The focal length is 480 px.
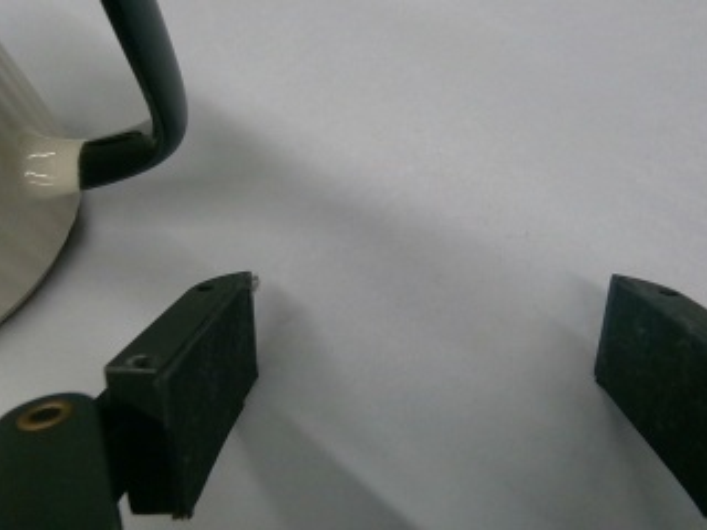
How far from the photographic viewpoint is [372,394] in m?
0.100

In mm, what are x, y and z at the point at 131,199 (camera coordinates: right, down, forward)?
(-58, -17, 129)

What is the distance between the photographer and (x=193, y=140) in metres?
0.138

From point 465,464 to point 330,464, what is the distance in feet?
0.086

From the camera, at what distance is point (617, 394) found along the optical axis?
86mm

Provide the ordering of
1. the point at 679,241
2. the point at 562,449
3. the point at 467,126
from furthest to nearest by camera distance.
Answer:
the point at 467,126 → the point at 679,241 → the point at 562,449

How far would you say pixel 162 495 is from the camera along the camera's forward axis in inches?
2.43

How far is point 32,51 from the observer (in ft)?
0.528

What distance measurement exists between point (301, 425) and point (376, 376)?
18 millimetres

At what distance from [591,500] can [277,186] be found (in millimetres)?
100

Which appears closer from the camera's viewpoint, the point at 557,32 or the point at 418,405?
the point at 418,405

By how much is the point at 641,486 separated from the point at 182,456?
0.270ft

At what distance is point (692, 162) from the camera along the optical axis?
12.6 cm

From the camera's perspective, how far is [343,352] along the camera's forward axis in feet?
0.344

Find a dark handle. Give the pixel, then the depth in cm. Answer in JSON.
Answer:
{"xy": [149, 100], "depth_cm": 8.5}

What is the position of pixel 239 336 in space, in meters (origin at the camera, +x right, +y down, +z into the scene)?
(-0.019, 0.012, 0.081)

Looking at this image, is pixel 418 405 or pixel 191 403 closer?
pixel 191 403

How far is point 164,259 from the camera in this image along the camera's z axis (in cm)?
11.9
